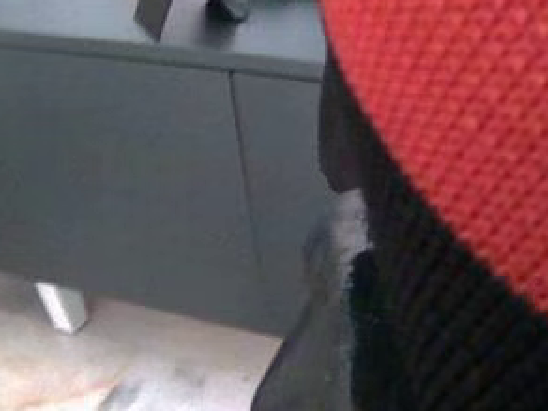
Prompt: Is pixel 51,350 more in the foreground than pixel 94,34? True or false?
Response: false

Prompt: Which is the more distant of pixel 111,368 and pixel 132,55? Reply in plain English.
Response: For pixel 111,368 versus pixel 132,55, the deeper object is pixel 111,368.

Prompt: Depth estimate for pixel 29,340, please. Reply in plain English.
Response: Pixel 29,340 has a depth from the camera of 111.5 cm.

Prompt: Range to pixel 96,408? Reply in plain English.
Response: Measured from the camera, pixel 96,408 is 100.1 cm away.

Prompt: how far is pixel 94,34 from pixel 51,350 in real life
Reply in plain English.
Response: From pixel 51,350 to pixel 94,34 it is 60.4 cm.

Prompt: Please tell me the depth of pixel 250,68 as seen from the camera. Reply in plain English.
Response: The distance from the camera to pixel 250,68 comes out to 58.4 cm.

